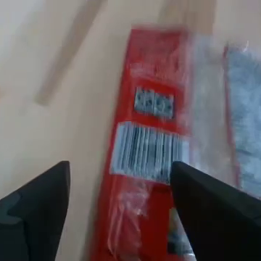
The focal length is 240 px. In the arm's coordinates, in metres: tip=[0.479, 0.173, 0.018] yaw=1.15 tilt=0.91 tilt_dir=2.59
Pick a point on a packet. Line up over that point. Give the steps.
Packet: pixel (154, 153)
Going straight down, the gripper lands at: (121, 173)
Gap right in the picture ≈ 0.018 m
Gap up in the picture ≈ 0.012 m
Picture right, in the arm's axes = (cos(yaw), sin(yaw)) = (cos(1.15), sin(1.15)) = (0.408, 0.913)
Picture up, in the arm's axes = (-sin(yaw), cos(yaw)) = (-0.913, 0.408)
Move = gap right × picture right + gap up × picture up = 0.018 × (0.408, 0.913) + 0.012 × (-0.913, 0.408) = (-0.004, 0.021) m
Target = tip + move = (0.479, 0.173) + (-0.004, 0.021) = (0.475, 0.194) m
Distance to move = √((-0.004)² + 0.021²) = 0.021 m
Lined up before the move (within 0.02 m)? 0.021 ≥ 0.02, so no
